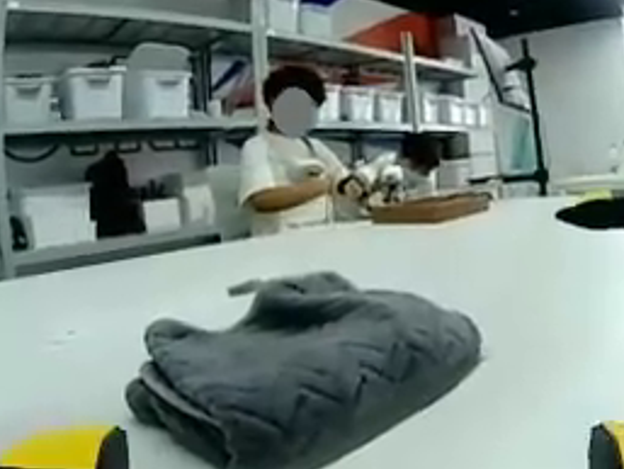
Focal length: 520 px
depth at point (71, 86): 82 inches.
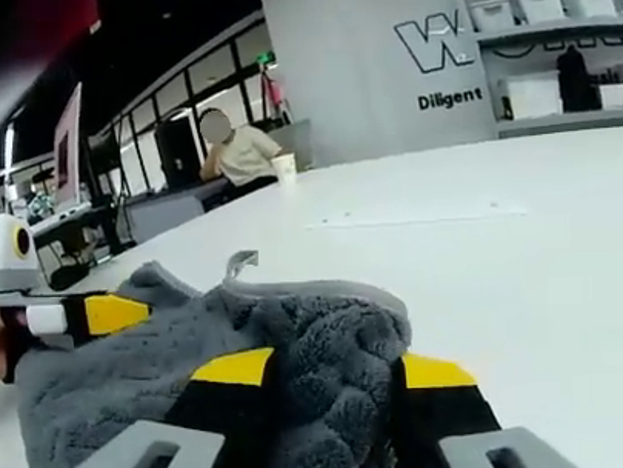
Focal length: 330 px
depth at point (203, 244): 21 inches.
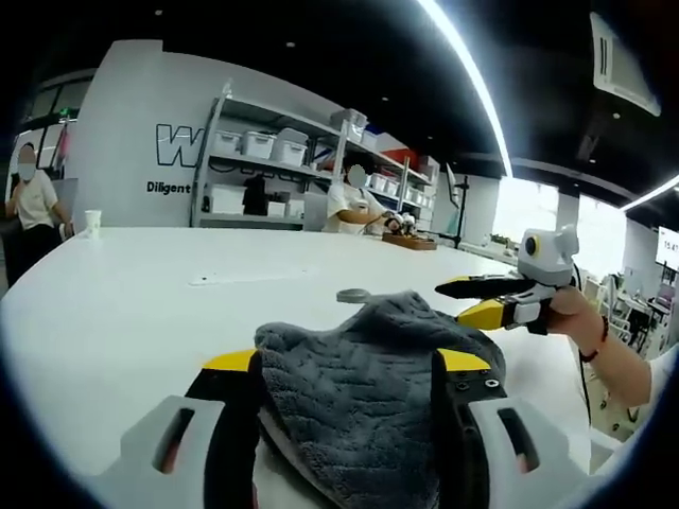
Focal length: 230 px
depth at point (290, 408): 4 inches.
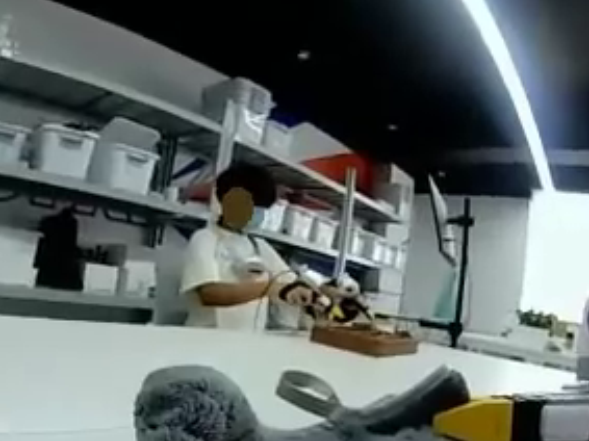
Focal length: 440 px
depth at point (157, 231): 116 inches.
